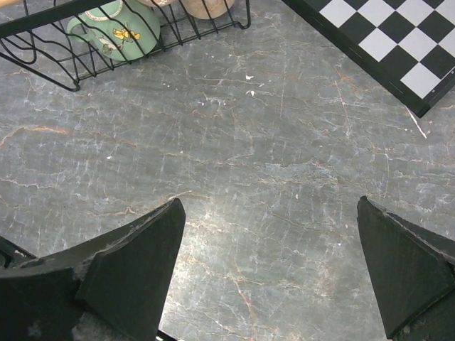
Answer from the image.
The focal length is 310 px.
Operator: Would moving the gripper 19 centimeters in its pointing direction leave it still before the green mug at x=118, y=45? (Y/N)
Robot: Y.
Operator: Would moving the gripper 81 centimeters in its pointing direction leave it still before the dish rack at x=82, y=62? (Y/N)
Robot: N.
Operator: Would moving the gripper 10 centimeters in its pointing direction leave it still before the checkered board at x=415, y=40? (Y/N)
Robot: Y.
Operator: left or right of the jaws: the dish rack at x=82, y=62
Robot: Left.
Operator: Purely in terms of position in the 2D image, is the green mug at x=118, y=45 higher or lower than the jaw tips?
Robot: Higher.
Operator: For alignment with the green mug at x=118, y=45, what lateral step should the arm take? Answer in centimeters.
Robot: Left 20.3 centimeters.
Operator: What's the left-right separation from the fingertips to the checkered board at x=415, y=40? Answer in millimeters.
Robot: Right 185 millimeters.
